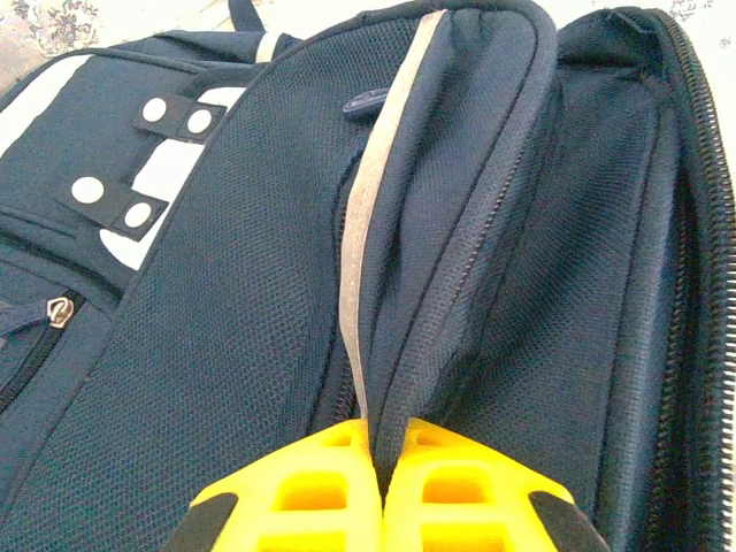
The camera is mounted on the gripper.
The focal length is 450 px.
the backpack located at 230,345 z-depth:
4.8 inches
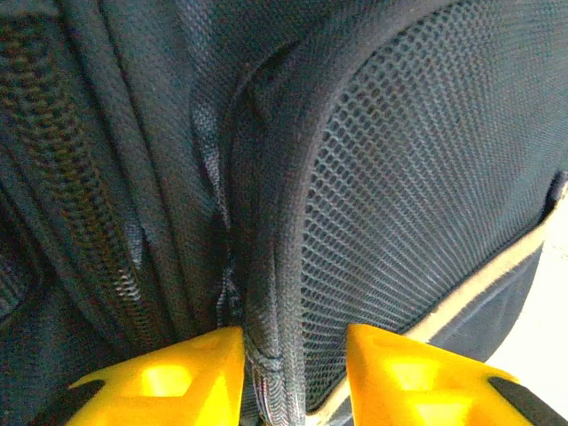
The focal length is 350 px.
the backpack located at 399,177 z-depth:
3.4 inches
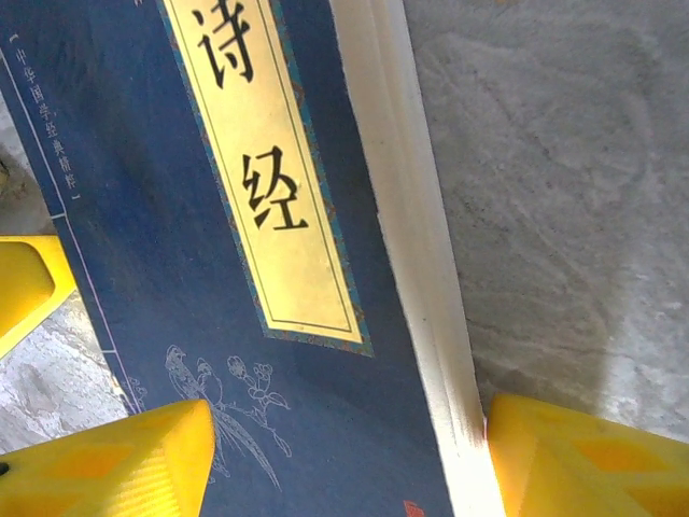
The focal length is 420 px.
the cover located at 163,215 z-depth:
4.4 inches
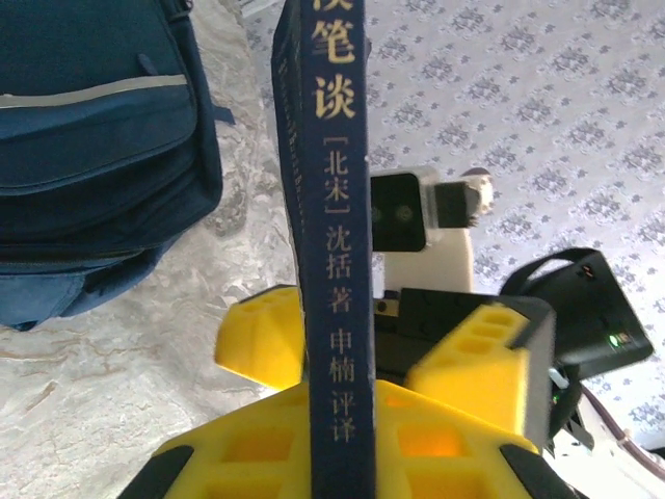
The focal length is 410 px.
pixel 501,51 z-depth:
24.2 inches
